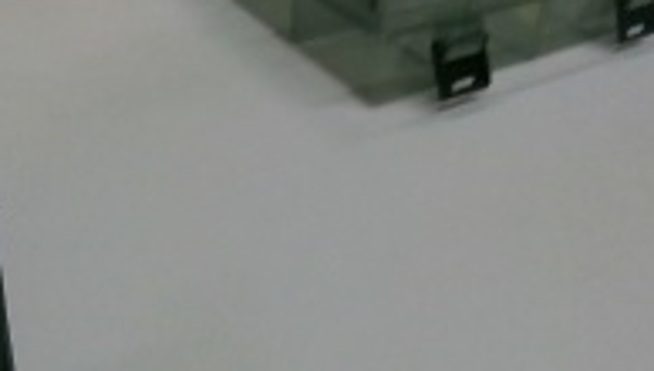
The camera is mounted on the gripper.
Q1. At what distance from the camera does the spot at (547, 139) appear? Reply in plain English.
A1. Looking through the camera, the spot at (547, 139) is about 30.6 cm away.

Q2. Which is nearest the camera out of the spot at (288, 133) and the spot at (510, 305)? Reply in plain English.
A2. Between the spot at (510, 305) and the spot at (288, 133), the nearer to the camera turns out to be the spot at (510, 305).

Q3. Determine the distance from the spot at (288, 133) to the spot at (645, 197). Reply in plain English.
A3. The spot at (288, 133) and the spot at (645, 197) are 13.9 cm apart.

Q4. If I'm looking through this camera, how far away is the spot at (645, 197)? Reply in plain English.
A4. Along the camera's viewing axis, the spot at (645, 197) is 28.0 cm out.

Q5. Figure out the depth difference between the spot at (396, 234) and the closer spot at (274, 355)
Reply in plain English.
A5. From the viewpoint, the spot at (396, 234) is farther than the spot at (274, 355) by approximately 4.5 cm.

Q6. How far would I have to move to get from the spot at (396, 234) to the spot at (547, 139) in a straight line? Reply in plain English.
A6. Going straight from the spot at (396, 234) to the spot at (547, 139) covers 9.3 cm.

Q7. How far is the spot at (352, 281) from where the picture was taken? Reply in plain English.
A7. The spot at (352, 281) appears at a camera distance of 23.4 cm.

